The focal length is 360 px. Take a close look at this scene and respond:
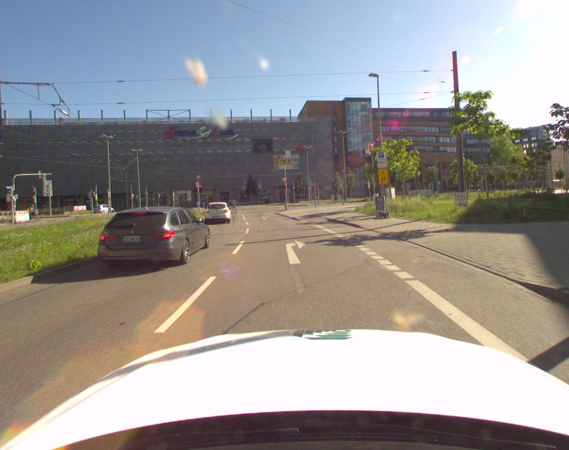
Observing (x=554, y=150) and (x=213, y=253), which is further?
(x=554, y=150)

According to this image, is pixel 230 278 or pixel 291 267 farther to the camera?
pixel 291 267

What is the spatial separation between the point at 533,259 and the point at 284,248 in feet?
21.2

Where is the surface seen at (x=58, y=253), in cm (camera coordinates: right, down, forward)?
(-566, 67, 974)

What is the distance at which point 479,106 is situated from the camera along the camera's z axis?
14652 millimetres

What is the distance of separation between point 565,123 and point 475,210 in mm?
9968

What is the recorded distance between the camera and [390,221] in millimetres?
17680

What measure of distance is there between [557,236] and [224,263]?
8.72 m

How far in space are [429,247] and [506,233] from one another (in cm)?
295

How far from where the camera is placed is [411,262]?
7.81m

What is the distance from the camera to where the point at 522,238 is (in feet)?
29.9

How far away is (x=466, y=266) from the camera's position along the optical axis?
7.08 m

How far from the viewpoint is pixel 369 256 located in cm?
881

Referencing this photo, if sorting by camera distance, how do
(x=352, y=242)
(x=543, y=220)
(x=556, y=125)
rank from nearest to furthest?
(x=352, y=242), (x=543, y=220), (x=556, y=125)

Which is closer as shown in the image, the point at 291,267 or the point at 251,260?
the point at 291,267

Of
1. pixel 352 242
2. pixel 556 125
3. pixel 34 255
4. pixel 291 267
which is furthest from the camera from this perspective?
pixel 556 125

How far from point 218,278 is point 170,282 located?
0.90m

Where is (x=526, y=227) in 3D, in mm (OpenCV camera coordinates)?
(8352, 88, 11594)

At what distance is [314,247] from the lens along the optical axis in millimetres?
10735

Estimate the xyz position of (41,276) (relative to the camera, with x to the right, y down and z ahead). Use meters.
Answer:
(-4.86, 0.98, 7.86)

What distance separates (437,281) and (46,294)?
260 inches

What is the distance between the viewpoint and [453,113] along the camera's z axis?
16264 millimetres

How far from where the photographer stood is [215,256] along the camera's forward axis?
10.1 meters
